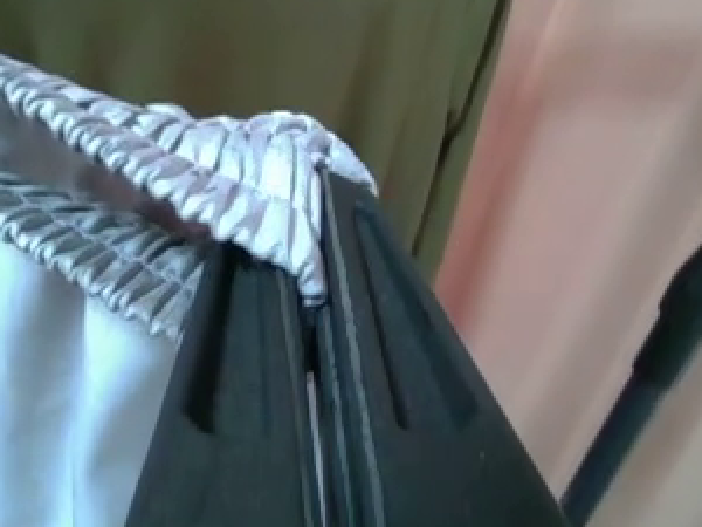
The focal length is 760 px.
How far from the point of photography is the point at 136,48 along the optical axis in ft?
1.30

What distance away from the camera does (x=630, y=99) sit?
2.135 feet

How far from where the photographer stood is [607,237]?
2.387 feet

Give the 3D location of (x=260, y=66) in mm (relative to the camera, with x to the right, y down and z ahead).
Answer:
(-50, -110, 421)

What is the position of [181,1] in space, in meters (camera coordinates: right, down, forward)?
(-0.089, -0.139, 0.388)

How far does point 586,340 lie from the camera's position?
797mm

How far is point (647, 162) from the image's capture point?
68.0 centimetres

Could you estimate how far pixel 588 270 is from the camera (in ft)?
2.47

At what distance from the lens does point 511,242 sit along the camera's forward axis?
2.470 ft

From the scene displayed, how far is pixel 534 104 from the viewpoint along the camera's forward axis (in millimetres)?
667

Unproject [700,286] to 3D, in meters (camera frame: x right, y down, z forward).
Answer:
(0.180, 0.011, 0.426)

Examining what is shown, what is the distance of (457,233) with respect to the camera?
758 mm
